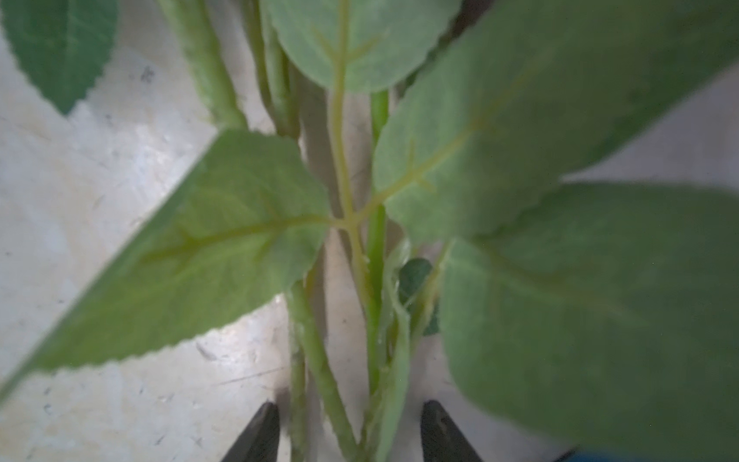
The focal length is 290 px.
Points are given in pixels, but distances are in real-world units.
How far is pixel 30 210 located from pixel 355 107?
0.10 m

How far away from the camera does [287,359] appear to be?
3.55 inches

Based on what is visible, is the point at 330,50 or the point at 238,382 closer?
the point at 330,50

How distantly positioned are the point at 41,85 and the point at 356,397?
0.388ft

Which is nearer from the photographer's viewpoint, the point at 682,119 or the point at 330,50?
the point at 330,50

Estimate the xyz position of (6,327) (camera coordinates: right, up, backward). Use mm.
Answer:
(-115, -28, -85)

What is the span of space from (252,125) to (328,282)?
1.78 inches

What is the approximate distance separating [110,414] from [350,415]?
8.1cm

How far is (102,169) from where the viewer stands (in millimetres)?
76

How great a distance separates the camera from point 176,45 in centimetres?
7.0

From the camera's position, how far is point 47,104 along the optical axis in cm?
7.2

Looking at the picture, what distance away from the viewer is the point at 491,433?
0.321ft

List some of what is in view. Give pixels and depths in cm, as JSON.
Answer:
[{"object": "stems", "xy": [324, 383], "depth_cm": 8.0}]

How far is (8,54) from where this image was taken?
0.224ft

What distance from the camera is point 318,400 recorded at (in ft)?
0.31

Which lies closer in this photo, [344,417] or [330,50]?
[330,50]

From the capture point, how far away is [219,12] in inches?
2.72

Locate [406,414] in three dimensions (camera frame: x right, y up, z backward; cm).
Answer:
(1.2, -5.6, -9.6)
